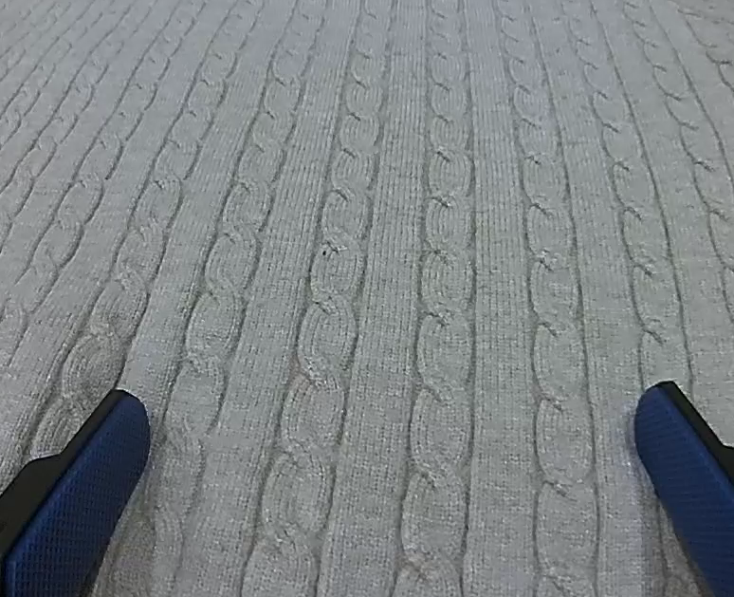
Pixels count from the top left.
the point at column 115, row 443 z-depth: 9.8 cm.
the point at column 510, row 3 camera distance: 22.2 cm.
deeper of the point at column 230, row 577 and the point at column 91, row 385: The point at column 91, row 385.
depth of the point at column 412, row 148: 16.4 cm.
range the point at column 491, row 462 to the point at column 230, row 577: 5.4 cm.
